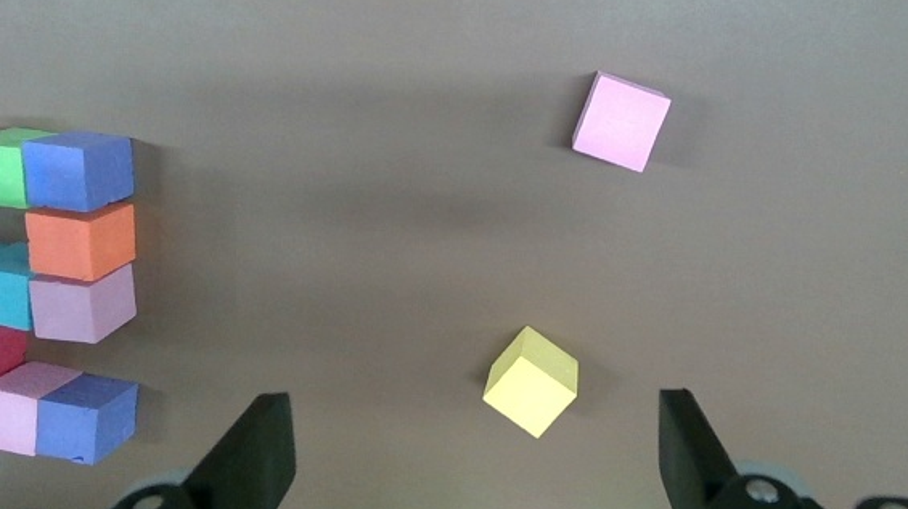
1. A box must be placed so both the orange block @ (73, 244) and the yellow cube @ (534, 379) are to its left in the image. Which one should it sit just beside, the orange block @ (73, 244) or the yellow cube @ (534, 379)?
The yellow cube
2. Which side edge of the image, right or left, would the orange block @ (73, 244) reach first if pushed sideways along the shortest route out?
Left
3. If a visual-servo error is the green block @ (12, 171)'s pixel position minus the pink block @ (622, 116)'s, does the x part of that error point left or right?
Left
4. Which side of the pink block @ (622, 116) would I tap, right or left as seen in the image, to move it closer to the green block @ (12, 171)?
Right
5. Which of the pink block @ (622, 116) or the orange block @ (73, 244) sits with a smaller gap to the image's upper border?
The pink block
